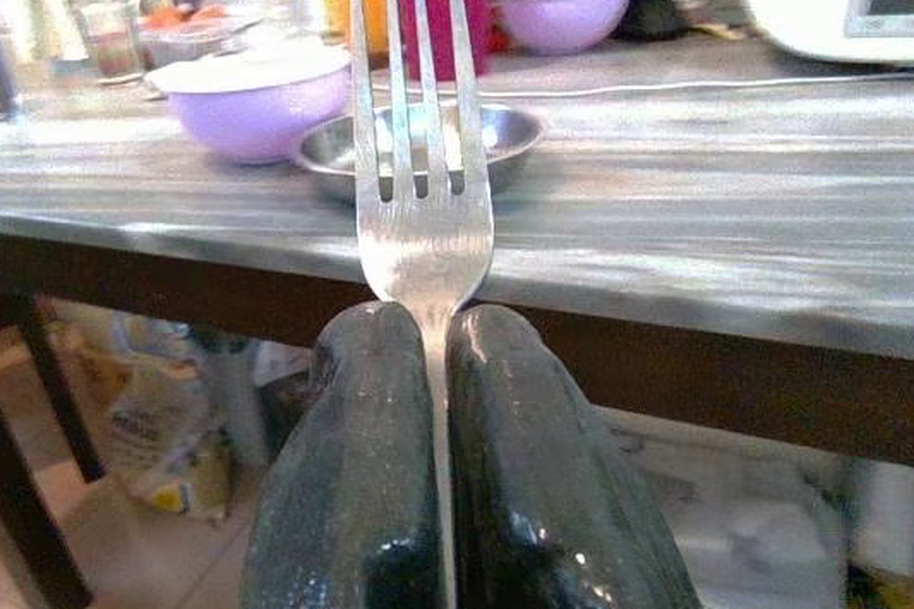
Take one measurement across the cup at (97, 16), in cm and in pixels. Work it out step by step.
Actual span ≈ 7.5 cm
Endpoints: (75, 23), (136, 6)
Span in the image = √((136 − 75)² + (23 − 6)²) = 63 px
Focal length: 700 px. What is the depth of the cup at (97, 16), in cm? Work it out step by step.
Depth = focal length × actual span ÷ span in the image = 700 × 7.5 ÷ 63 = 83.3 cm
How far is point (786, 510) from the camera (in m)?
0.734
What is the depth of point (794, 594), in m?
0.660
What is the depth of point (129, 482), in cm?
116.1
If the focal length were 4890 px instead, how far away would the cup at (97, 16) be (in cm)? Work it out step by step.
Depth = focal length × actual span ÷ span in the image = 4890 × 7.5 ÷ 63 = 582.1 cm
